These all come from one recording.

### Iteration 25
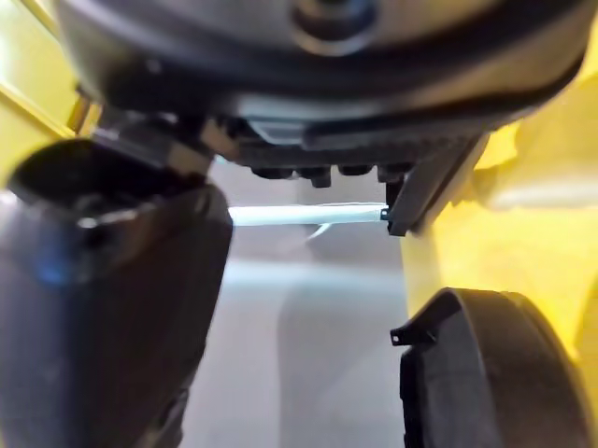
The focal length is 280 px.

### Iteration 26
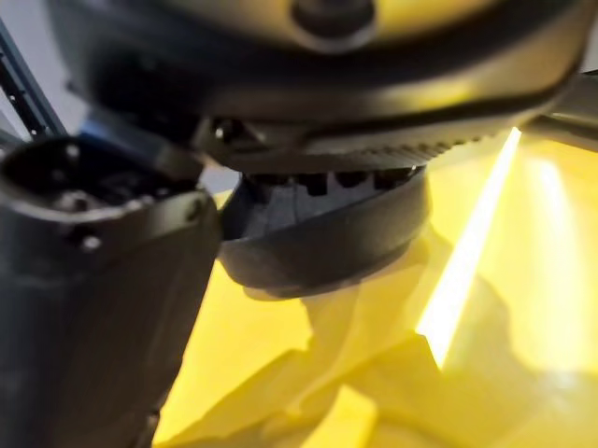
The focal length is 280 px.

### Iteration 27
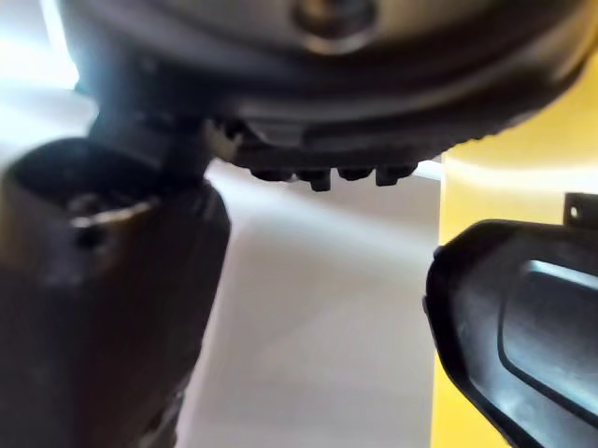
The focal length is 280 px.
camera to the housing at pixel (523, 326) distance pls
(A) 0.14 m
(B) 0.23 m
(A)
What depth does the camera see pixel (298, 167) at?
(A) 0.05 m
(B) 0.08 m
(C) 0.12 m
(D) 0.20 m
(B)
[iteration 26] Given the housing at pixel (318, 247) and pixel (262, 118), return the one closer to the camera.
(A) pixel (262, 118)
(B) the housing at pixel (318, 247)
(A)
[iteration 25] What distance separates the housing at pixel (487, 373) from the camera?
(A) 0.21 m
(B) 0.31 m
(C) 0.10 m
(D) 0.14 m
(C)
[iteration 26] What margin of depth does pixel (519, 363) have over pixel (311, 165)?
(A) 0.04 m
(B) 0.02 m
(B)
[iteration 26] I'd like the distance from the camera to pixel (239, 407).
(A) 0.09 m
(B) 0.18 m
(A)
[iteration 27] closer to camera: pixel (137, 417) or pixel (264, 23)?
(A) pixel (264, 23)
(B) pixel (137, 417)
(A)
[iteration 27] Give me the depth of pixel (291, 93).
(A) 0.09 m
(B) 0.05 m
(B)
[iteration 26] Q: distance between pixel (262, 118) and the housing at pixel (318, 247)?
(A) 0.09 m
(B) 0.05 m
(A)
